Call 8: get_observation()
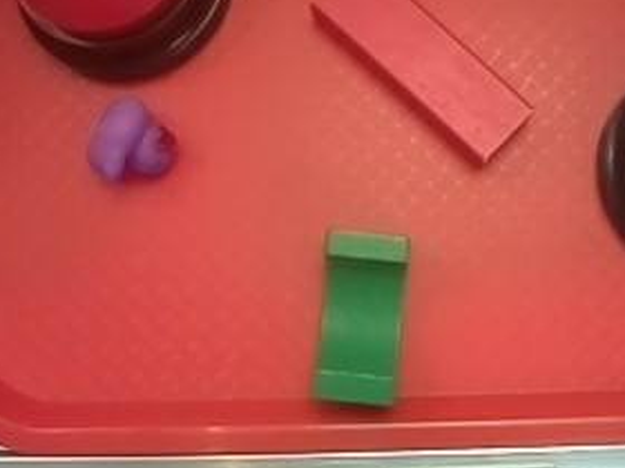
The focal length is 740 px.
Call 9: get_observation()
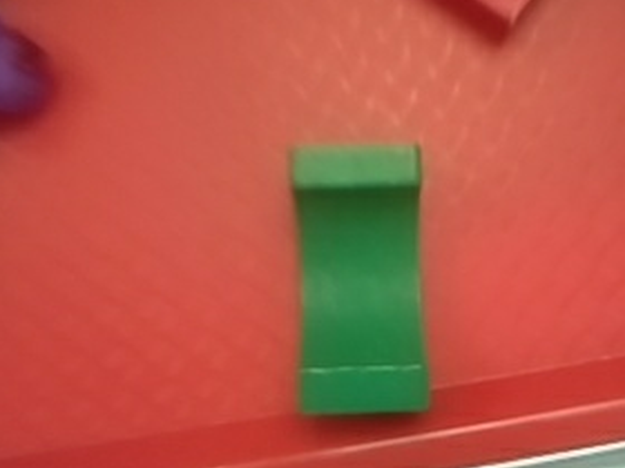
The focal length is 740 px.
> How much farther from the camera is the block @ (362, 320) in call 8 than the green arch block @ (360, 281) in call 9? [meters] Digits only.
0.094
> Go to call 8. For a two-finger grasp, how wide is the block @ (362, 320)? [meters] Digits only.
0.030
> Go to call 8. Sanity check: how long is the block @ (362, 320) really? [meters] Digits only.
0.061
